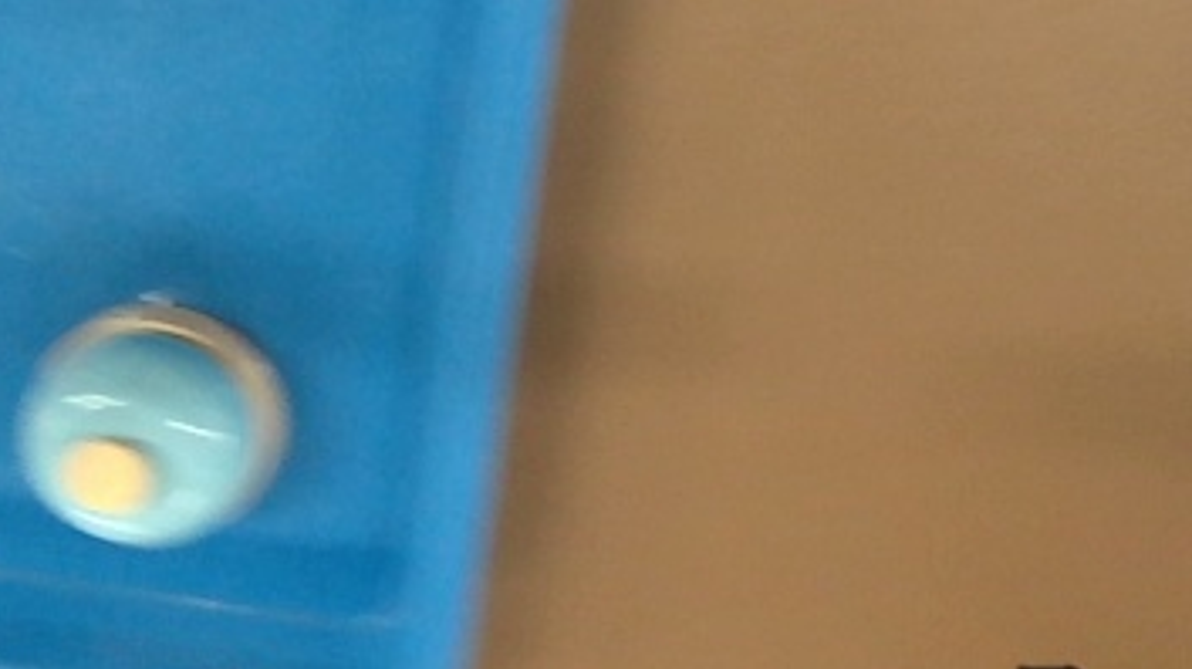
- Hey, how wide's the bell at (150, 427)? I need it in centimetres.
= 6.5
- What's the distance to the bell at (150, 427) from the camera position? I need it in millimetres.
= 328
